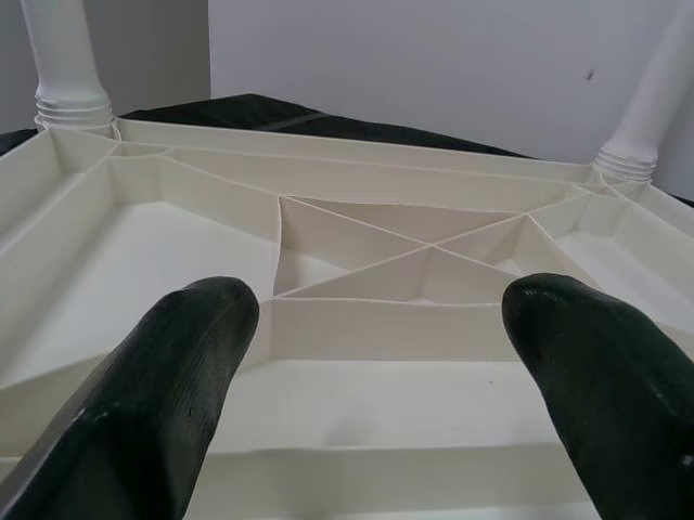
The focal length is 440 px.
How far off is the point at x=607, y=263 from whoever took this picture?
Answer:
11 inches
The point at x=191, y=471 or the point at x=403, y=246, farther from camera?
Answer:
the point at x=403, y=246
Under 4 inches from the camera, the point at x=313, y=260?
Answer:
no
